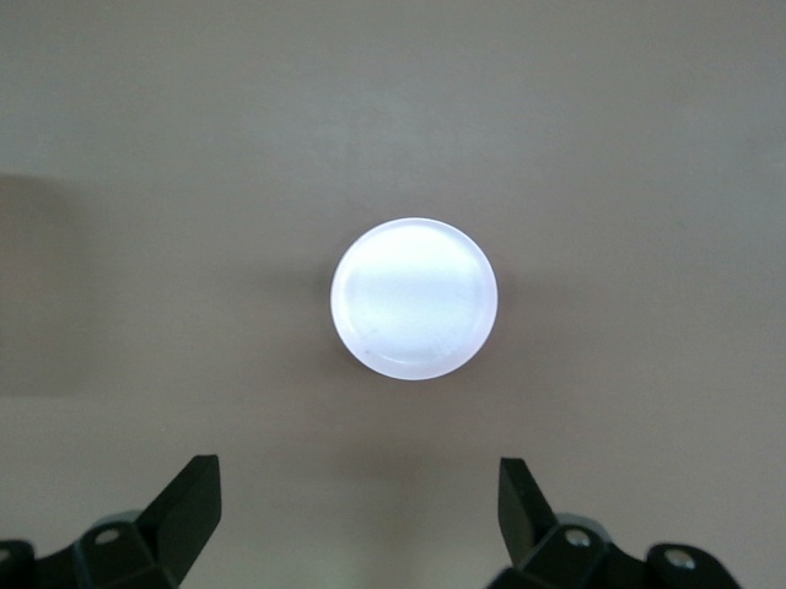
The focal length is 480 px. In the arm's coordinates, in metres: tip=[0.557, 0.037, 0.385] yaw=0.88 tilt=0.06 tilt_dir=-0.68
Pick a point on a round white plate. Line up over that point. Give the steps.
Round white plate: at (413, 293)
Spot straight below the gripper: (383, 292)
Error right in the image ≈ 0.033 m
Error up in the image ≈ -0.002 m
Image right, in the arm's axes = (cos(yaw), sin(yaw)) = (cos(0.88), sin(0.88)) = (0.637, 0.771)
Image up, in the arm's axes = (-sin(yaw), cos(yaw)) = (-0.771, 0.637)
Move = error right × image right + error up × image up = 0.033 × (0.637, 0.771) + (-0.002) × (-0.771, 0.637) = (0.023, 0.024) m
Target = tip + move = (0.557, 0.037) + (0.023, 0.024) = (0.580, 0.061) m
Distance to move = √(0.023² + 0.024²) = 0.033 m
Lined up already (within 0.02 m)? 0.033 ≥ 0.02, so no
